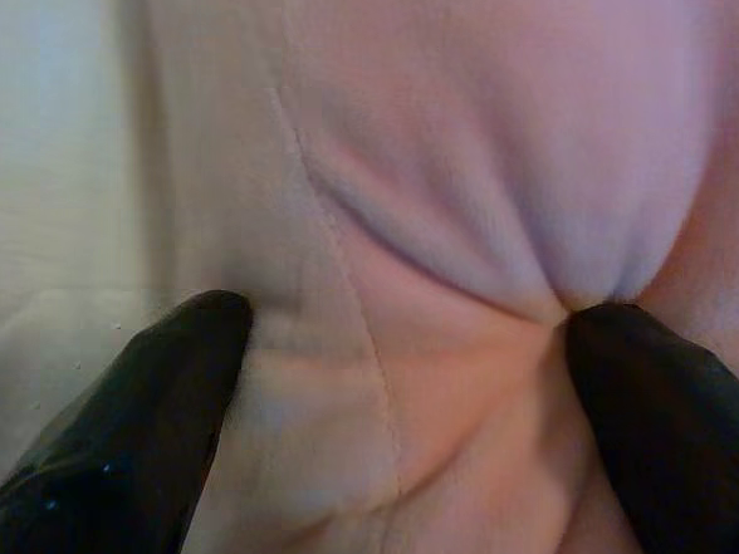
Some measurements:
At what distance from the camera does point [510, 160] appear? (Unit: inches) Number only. 3.1
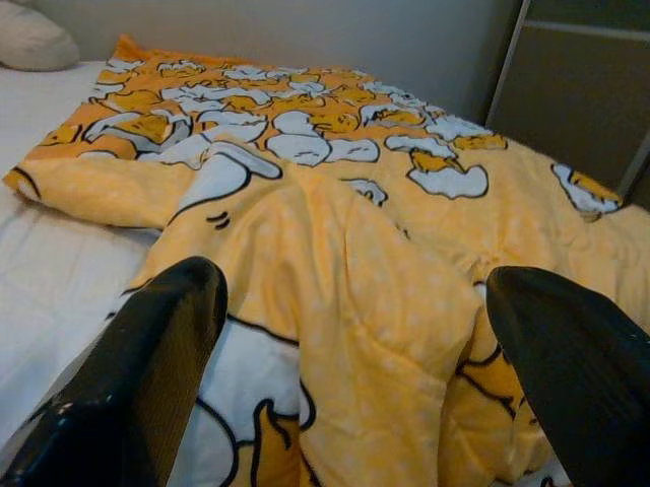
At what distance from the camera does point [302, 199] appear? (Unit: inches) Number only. 16.4
